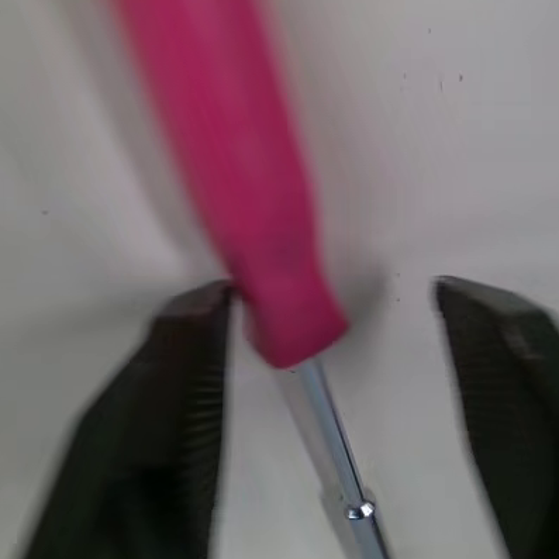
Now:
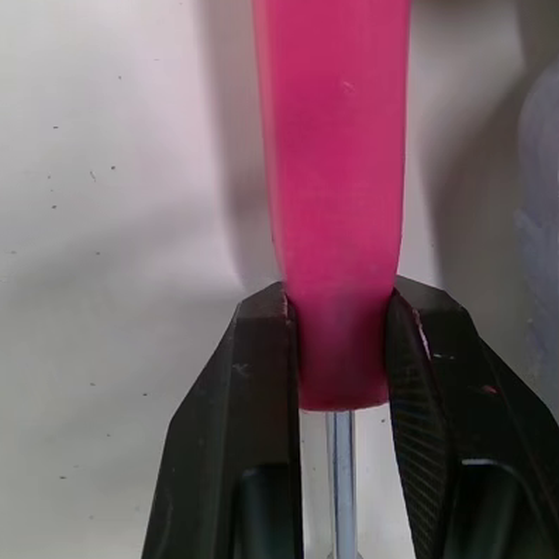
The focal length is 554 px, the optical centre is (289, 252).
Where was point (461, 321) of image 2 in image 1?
on the gripper
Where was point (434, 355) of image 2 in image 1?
on the gripper
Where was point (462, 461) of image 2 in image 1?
on the gripper
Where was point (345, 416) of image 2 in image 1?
on the gripper
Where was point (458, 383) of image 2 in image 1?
on the gripper
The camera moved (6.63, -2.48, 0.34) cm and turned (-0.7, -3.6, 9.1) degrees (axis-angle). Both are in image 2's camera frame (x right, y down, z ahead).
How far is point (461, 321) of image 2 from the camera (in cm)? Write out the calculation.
Same point in image 1: it moves with the camera, so can't triangulate
Depth by eye ≈ 7.9 cm
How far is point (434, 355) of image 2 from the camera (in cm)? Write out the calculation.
Same point in image 1: it moves with the camera, so can't triangulate
Depth by eye ≈ 7.2 cm
